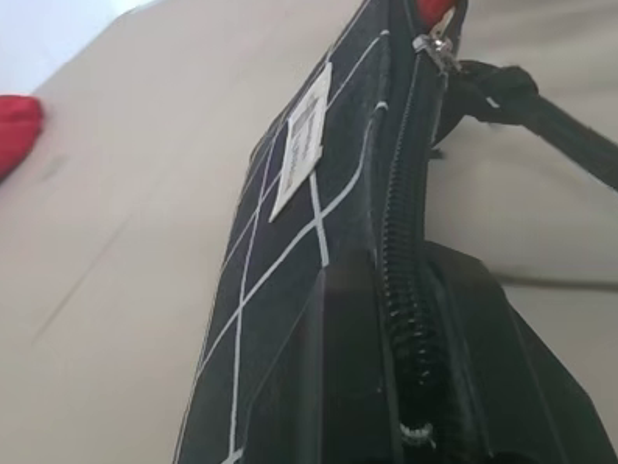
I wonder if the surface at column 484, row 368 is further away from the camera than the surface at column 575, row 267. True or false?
false
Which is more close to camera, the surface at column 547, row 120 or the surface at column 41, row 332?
the surface at column 547, row 120
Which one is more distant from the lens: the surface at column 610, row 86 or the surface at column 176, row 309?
the surface at column 176, row 309
